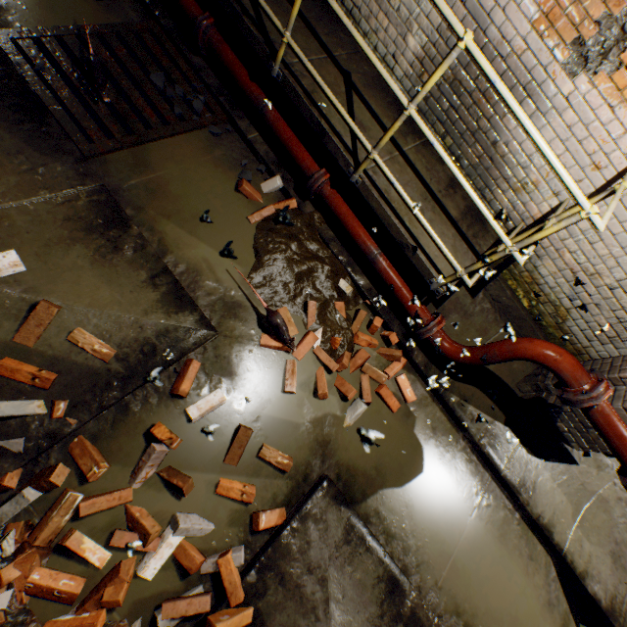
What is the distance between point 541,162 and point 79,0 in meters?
5.12

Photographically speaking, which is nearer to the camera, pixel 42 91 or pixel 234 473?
pixel 234 473

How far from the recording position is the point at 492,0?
2.73 m

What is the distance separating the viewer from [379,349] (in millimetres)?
3697

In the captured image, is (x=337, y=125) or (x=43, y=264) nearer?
(x=43, y=264)

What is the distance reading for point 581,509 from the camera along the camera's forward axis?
410 centimetres

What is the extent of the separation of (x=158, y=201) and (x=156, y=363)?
1.63 metres

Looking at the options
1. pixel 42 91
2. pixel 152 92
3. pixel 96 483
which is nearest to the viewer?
pixel 96 483

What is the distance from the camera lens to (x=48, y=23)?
3.14m

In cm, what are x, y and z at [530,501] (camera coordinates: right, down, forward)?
(266, 230, 385)

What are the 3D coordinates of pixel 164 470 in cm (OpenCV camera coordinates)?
(-117, 123, 245)

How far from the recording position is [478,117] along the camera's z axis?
128 inches

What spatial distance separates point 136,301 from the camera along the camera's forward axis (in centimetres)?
260

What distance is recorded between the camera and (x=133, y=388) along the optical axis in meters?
2.44

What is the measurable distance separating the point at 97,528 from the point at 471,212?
14.8 ft

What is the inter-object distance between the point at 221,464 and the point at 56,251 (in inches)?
84.7

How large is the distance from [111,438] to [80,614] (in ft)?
3.46

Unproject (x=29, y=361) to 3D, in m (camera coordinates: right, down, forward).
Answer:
(-1.97, 0.33, 2.17)

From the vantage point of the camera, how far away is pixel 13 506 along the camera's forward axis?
6.54 ft

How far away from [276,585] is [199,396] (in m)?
1.59

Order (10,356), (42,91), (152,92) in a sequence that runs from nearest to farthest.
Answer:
(10,356), (42,91), (152,92)

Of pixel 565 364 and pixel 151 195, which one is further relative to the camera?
pixel 151 195

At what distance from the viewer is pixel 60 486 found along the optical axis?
219 centimetres
